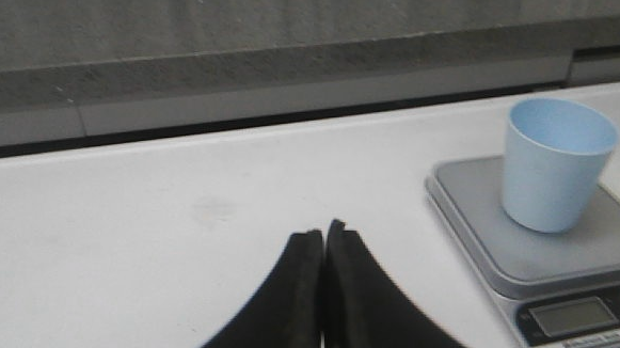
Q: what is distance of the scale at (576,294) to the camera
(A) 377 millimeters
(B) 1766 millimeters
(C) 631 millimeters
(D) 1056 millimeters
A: (A)
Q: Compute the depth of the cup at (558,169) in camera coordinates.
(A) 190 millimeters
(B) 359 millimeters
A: (B)
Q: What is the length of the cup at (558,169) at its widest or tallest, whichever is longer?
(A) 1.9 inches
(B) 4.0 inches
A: (B)
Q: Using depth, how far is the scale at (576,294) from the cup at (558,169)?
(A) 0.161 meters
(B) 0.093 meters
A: (B)
